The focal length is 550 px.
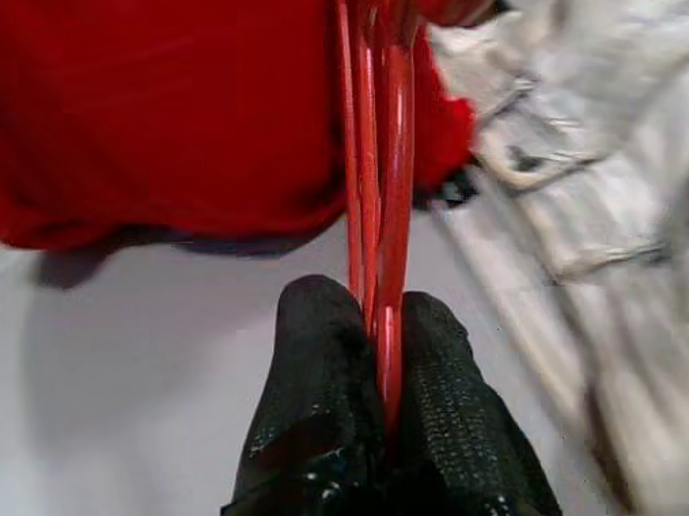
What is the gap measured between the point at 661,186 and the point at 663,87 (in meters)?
0.058

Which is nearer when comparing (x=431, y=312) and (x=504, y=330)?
(x=431, y=312)

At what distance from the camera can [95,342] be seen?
0.909ft

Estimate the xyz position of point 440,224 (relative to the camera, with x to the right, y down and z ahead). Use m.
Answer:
(0.057, -0.020, 0.333)

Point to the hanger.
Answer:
[370, 143]

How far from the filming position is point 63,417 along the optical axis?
239 millimetres

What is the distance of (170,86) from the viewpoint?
0.224 meters

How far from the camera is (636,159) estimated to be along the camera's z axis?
292 mm

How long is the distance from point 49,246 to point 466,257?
234 millimetres

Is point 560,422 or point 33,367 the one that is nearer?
point 560,422

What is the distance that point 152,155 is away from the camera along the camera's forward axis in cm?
24.4

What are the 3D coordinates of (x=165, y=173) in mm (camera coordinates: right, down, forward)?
(-84, -40, 254)

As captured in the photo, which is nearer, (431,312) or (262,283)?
(431,312)

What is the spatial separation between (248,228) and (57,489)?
0.153 meters

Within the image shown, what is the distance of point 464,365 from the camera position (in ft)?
0.233

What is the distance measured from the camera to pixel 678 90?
0.949 feet

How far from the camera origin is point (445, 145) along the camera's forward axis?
33.0cm

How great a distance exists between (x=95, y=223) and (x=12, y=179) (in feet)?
0.174
